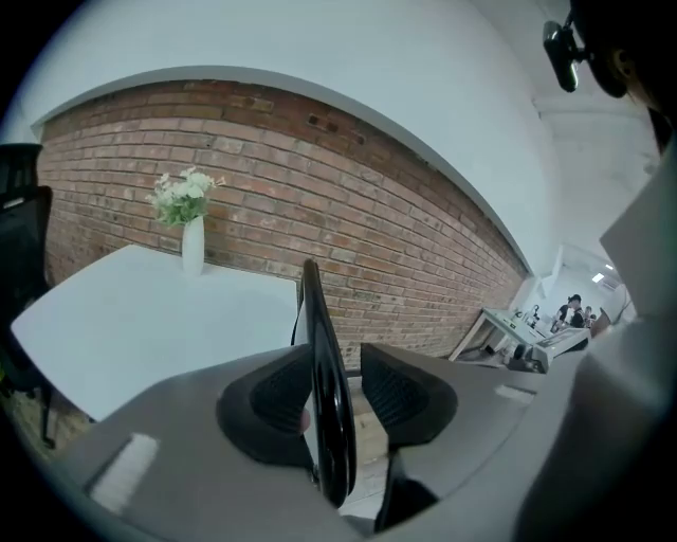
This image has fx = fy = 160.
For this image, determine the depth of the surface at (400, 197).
64.0 cm

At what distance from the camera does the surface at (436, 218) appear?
73.1 cm

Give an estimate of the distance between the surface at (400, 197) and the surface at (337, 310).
61.3 cm

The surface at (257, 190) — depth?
49.3 cm

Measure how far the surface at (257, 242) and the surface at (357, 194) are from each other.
42.8 cm

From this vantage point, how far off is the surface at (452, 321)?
120.3 cm

